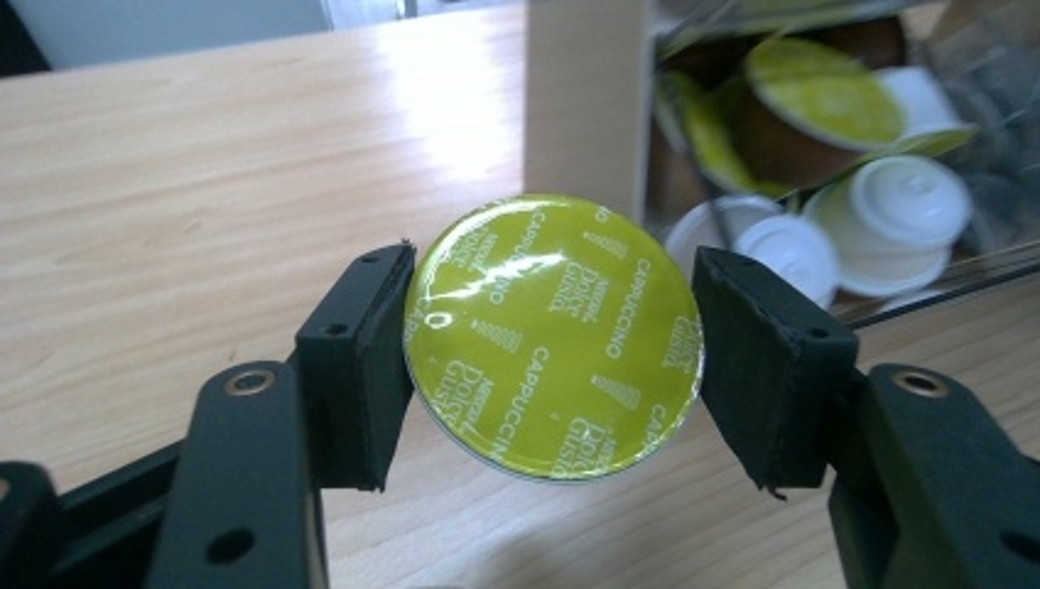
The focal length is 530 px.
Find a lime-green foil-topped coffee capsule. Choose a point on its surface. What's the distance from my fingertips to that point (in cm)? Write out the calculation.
Where the fingertips would meet: pixel (543, 271), depth ≈ 10.8 cm
Lime-green foil-topped coffee capsule: pixel (553, 344), depth ≈ 8.0 cm
Forward = object depth - fingertip depth = 8.0 - 10.8 = -2.8 cm
Right of the fingertips ≈ 0.0 cm
Down from the fingertips ≈ 1.2 cm
Total distance = sqrt(forward^2 + right^2 + down^2) = sqrt((-2.8)^2 + 0.0^2 + 1.2^2) = 3.0 cm
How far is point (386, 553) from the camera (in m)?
0.176
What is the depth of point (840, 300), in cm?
20.4
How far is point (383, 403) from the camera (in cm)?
7.9
